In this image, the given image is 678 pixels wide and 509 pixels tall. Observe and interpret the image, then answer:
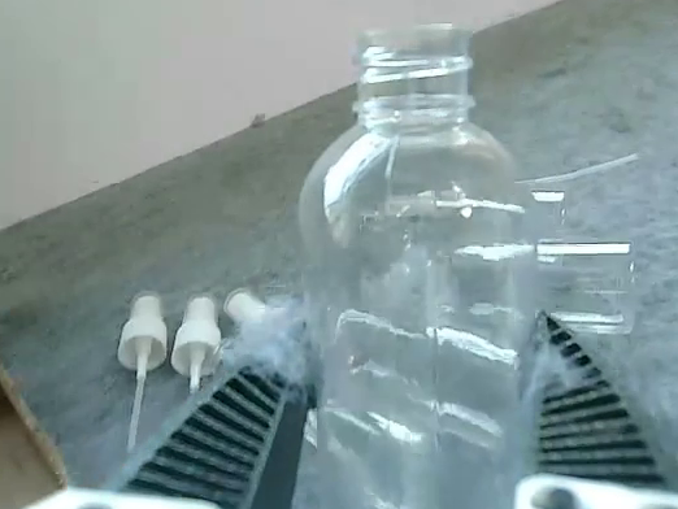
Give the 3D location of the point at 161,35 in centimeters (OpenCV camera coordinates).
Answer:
(-13.0, -16.1, 43.1)

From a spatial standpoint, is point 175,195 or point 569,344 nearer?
point 569,344

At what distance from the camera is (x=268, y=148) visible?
1.504ft

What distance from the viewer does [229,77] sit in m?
0.470

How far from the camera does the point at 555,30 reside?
550 millimetres

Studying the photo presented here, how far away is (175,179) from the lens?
444 mm

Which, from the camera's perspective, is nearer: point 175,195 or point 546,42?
point 175,195

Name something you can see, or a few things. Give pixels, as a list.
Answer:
- clear plastic bottle (413, 259)

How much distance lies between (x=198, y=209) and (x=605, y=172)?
10.50 inches

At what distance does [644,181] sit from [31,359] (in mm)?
359

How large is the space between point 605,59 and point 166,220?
1.231 ft

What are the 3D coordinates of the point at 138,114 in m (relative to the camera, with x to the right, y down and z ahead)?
(-0.152, -0.106, 0.446)

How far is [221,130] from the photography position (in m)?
0.485

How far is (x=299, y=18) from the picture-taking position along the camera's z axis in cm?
47.8

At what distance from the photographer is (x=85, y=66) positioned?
41.4 centimetres

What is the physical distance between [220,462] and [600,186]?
0.319m

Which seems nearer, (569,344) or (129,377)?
(569,344)

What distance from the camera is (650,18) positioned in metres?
0.535
